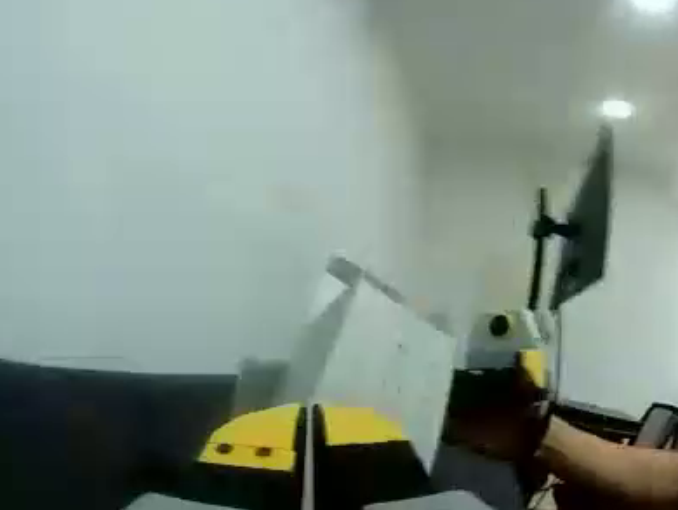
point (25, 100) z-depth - 33.3 cm
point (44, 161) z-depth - 38.2 cm
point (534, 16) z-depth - 118.3 cm
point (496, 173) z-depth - 198.6 cm
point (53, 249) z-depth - 40.9 cm
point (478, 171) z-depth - 199.5 cm
